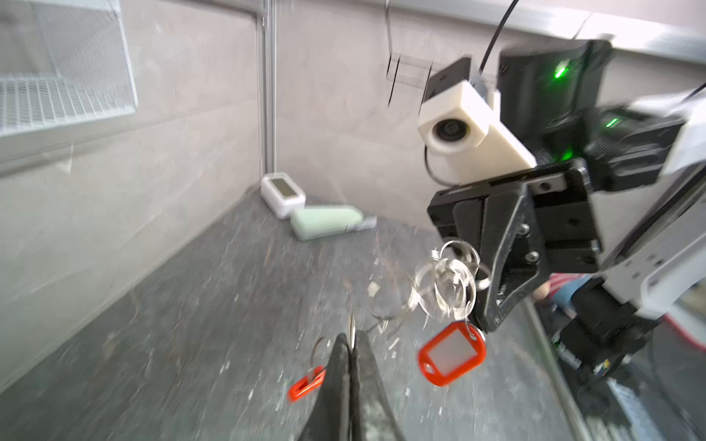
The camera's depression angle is 35°.
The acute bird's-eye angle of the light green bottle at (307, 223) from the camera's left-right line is 22°.
